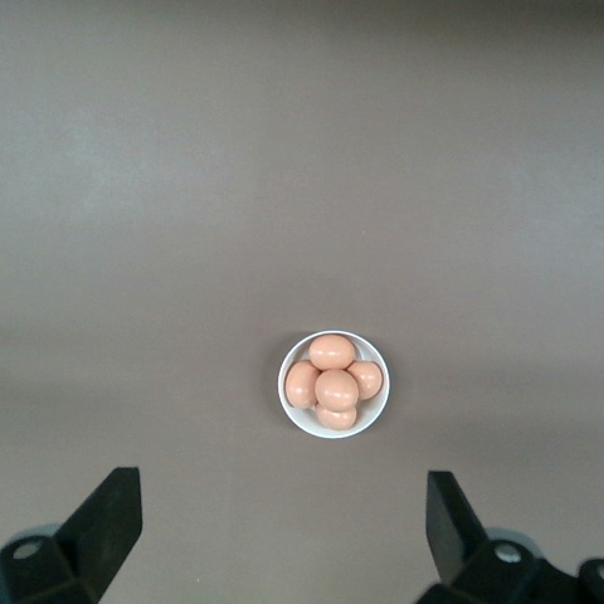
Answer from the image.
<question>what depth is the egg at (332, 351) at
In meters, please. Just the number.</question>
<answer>0.521</answer>
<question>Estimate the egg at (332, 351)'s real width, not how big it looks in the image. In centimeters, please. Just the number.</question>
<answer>4.8</answer>
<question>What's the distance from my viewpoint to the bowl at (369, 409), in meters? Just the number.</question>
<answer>0.537</answer>
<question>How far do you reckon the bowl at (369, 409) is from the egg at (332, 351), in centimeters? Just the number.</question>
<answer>7.9</answer>
